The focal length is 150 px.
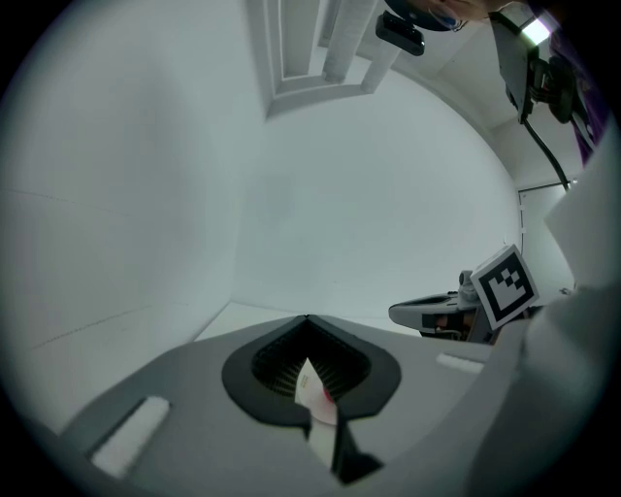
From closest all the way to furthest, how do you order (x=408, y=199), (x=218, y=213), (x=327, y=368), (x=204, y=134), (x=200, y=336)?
(x=327, y=368) → (x=204, y=134) → (x=200, y=336) → (x=218, y=213) → (x=408, y=199)

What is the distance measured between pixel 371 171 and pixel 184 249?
733 millimetres

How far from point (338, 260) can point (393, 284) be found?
0.299 metres

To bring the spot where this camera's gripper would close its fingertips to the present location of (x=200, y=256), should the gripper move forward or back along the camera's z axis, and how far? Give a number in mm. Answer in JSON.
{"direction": "forward", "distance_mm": 214}

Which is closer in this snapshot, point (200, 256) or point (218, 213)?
point (200, 256)

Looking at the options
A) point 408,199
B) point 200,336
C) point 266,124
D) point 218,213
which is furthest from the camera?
point 408,199

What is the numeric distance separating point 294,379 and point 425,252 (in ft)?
2.661

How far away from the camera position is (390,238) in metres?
0.610

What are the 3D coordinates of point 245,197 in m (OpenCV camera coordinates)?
(-0.259, -0.200, 0.541)

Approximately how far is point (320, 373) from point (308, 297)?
497 millimetres

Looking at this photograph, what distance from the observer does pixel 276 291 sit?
55.7 cm

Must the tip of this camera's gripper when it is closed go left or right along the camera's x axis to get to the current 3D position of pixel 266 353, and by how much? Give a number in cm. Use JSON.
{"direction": "left", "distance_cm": 3.0}

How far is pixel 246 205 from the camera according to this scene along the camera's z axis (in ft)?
1.779

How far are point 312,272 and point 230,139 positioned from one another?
1.755 feet

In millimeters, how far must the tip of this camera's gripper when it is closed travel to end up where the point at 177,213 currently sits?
315

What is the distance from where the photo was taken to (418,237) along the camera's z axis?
62.8 cm

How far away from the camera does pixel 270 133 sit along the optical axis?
0.544m

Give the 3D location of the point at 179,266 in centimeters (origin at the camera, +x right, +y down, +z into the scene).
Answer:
(-27.8, 4.1, 24.9)

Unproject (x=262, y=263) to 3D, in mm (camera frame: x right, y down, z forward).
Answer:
(-188, 63, 551)

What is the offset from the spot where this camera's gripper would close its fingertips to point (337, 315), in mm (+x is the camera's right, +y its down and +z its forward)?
(104, 239, 474)

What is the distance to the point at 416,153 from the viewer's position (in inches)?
24.76

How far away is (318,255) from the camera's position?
575 millimetres

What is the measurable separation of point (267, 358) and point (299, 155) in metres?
0.669

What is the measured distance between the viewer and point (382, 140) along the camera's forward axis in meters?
0.604

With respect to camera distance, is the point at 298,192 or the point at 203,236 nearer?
the point at 203,236

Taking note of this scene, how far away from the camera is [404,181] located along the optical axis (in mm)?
617
